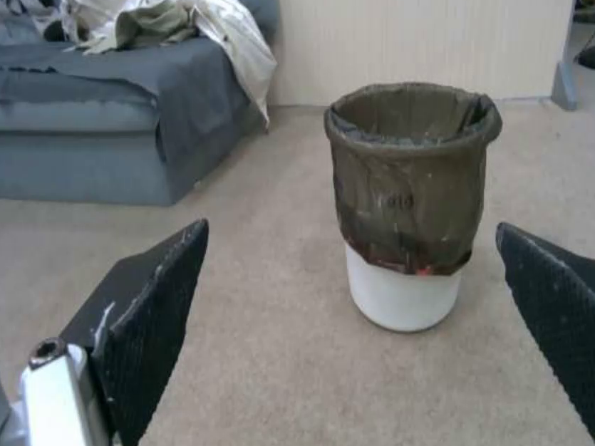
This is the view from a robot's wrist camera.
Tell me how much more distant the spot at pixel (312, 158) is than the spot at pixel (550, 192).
300 millimeters
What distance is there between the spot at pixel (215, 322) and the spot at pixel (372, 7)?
1145 millimeters
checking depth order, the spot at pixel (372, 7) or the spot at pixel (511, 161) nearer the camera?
the spot at pixel (511, 161)
